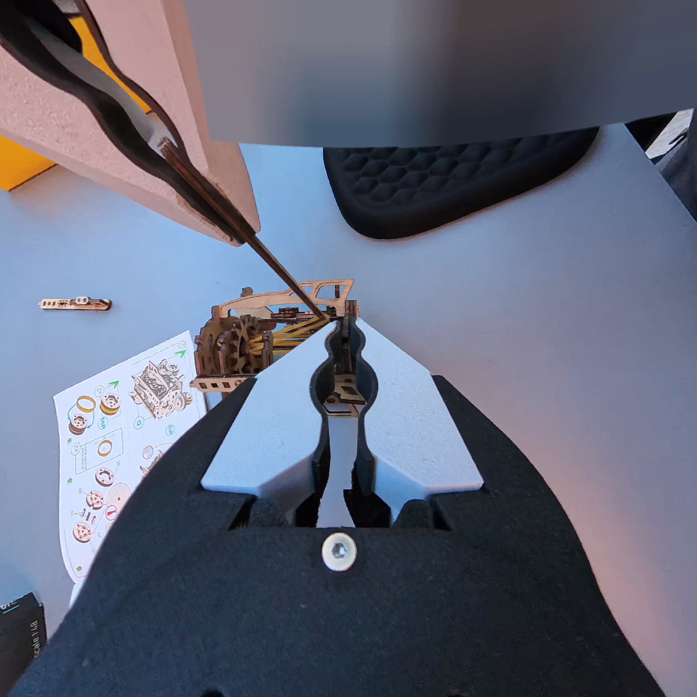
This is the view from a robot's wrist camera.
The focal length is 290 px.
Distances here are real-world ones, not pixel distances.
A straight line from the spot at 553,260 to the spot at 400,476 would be 7.8 in long.
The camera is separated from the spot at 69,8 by 3.9 in.
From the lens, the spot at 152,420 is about 9.1 in away.
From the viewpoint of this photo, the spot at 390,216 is 8.1 in away.
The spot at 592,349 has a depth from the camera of 7.0 in.
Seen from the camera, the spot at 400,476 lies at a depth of 2.6 in.
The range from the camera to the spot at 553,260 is 7.6 in.
